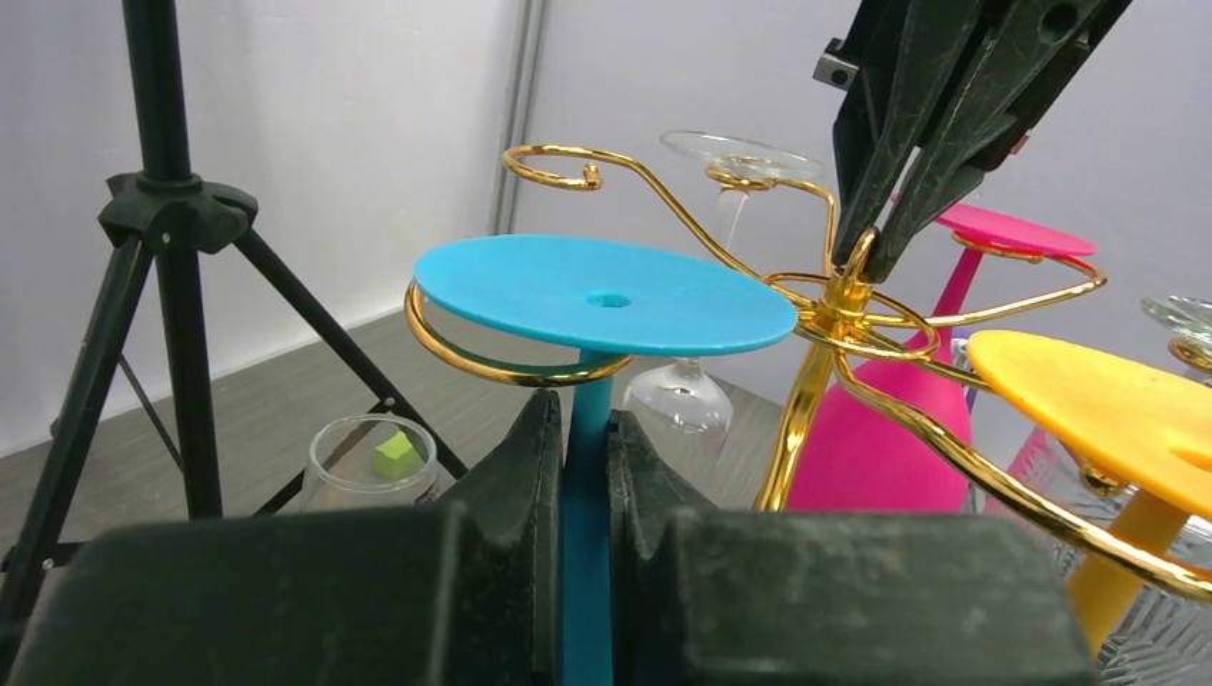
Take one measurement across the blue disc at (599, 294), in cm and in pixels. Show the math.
Actual size ≈ 7.0 cm
Edges: (417, 264), (792, 327)
Size in pixels = √((792 − 417)² + (327 − 264)²) = 380 px
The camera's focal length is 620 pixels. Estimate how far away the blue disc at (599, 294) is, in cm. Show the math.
Distance from the camera = focal length × actual size / size in pixels = 620 × 7.0 / 380 = 11.4 cm
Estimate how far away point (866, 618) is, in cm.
3.1
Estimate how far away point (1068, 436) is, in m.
0.083
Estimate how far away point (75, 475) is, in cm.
26.7
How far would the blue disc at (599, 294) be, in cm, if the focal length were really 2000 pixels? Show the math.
Distance from the camera = focal length × actual size / size in pixels = 2000 × 7.0 / 380 = 36.8 cm
